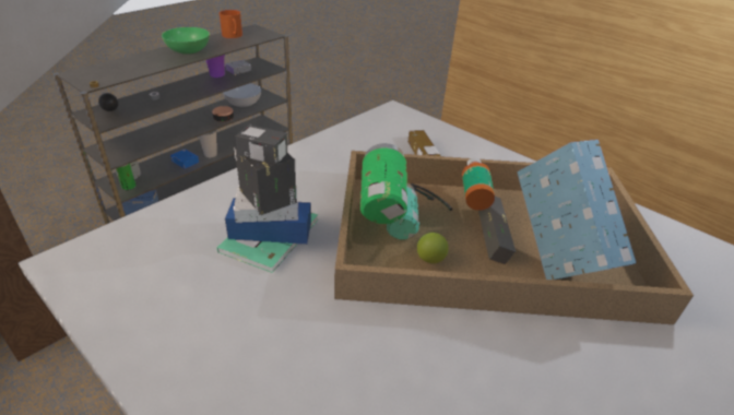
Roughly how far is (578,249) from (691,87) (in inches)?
28.65

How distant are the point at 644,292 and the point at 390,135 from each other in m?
0.76

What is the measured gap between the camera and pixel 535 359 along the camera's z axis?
0.80 m

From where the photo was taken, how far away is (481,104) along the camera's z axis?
172.1 centimetres

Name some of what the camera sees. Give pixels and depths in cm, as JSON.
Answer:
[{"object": "bottle", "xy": [477, 185], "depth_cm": 102.3}, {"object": "box", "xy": [261, 144], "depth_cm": 84.6}]

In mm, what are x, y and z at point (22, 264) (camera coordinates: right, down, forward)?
(-643, 107, 902)

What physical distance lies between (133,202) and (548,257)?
164.2cm

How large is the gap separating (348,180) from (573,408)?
23.20 inches

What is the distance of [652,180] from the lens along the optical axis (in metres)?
1.44

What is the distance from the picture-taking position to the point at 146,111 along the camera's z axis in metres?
1.79

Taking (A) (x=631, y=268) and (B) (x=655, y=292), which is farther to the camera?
(A) (x=631, y=268)

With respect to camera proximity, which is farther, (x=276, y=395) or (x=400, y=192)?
(x=400, y=192)

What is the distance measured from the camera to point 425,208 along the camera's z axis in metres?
1.11

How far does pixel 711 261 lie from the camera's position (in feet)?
3.35

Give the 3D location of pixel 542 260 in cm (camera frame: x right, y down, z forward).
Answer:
(33.2, 10.1, 94.5)

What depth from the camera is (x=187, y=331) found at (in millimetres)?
803

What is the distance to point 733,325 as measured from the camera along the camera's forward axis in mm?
883
